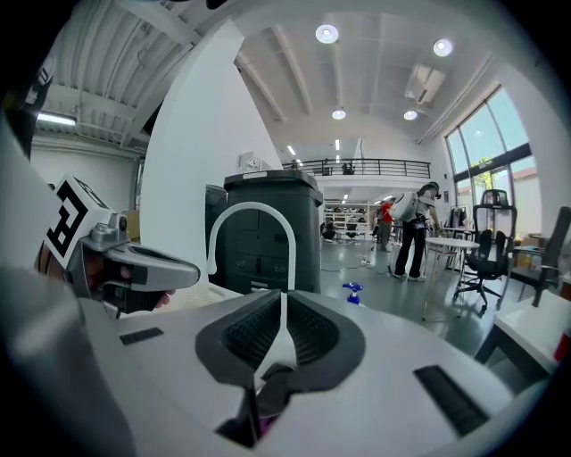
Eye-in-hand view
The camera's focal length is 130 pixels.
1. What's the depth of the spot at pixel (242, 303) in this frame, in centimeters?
It's roughly 7.6 centimeters from the lens.
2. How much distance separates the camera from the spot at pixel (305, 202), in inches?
25.6 inches.
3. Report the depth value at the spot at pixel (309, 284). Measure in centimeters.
Roughly 65.2 centimeters from the viewpoint.
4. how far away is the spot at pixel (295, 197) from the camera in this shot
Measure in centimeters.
63.9 centimeters or so.
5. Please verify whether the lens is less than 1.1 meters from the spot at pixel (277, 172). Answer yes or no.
yes
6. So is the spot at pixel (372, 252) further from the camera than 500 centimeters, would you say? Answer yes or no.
no
